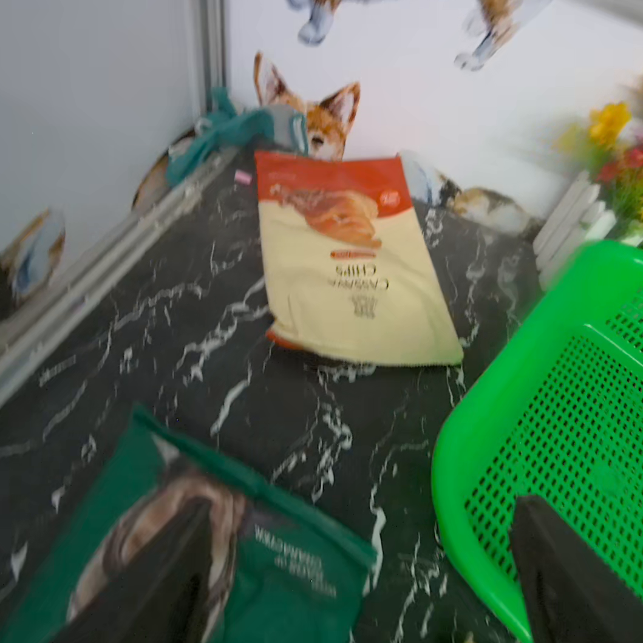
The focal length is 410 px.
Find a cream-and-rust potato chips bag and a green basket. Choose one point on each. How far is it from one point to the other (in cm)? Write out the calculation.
Cream-and-rust potato chips bag: at (354, 291), depth ≈ 41.8 cm
Green basket: at (642, 410), depth ≈ 42.0 cm
Gap across the image ≈ 31.9 cm
Depth gap = 42.0 - 41.8 = 0.2 cm
Straight-line distance = √(gap across the image² + depth gap²) = √(31.9² + 0.2²) = 31.9 cm
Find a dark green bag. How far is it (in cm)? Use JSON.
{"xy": [289, 562], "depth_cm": 26.1}
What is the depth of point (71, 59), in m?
0.349
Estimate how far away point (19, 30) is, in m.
0.299
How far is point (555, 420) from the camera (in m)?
0.391
